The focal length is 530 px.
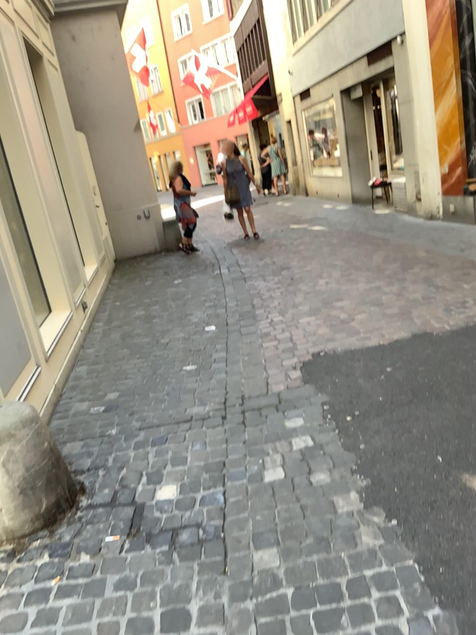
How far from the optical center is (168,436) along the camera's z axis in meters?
2.81

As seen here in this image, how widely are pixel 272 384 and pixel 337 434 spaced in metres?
0.77

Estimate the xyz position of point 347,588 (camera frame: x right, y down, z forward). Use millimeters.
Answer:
(341, 857, 1676)

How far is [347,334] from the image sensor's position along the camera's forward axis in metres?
3.78

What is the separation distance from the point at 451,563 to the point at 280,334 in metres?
2.49

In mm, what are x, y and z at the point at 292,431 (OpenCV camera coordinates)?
(268, 578, 2656)

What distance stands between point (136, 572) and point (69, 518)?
505 millimetres

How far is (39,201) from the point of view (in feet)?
14.5

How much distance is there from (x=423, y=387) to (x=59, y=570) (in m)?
1.92

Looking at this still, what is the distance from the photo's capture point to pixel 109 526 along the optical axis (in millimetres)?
2170

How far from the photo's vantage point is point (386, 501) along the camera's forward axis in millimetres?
2016

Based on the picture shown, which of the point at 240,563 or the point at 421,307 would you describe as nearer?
the point at 240,563

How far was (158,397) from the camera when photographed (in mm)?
3330

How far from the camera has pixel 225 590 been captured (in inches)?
69.2

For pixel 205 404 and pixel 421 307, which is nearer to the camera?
pixel 205 404

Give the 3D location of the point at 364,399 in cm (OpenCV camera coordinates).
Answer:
(66, 44, 282)

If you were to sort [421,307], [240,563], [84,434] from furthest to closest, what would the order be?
[421,307], [84,434], [240,563]

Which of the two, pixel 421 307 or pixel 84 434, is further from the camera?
pixel 421 307

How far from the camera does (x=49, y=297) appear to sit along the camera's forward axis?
4.21 metres

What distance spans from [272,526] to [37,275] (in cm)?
285

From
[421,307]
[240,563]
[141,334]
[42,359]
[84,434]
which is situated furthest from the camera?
[141,334]

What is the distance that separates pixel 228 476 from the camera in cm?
238

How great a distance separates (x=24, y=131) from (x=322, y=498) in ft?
13.0
